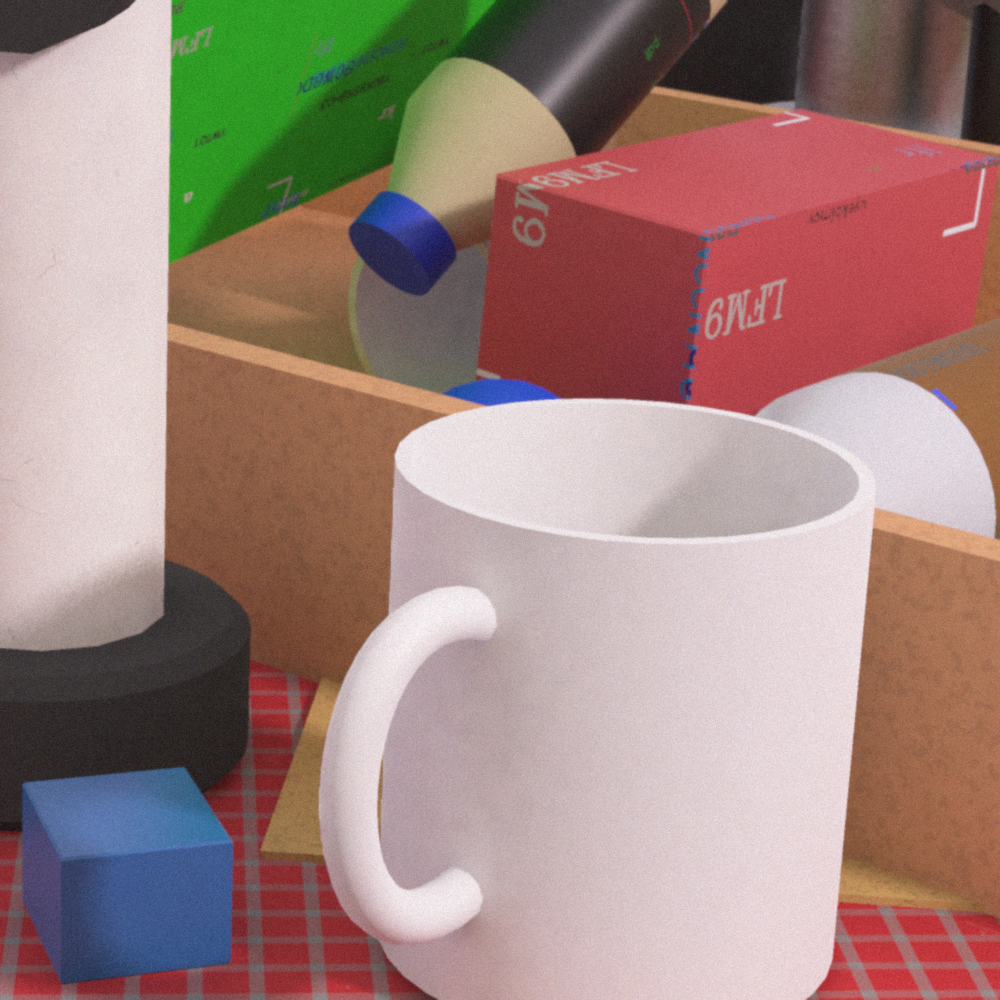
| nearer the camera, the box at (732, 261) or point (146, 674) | point (146, 674) |
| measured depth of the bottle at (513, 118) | 83cm |
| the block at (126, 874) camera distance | 54cm |
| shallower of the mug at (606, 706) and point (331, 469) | the mug at (606, 706) |
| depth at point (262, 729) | 66cm |
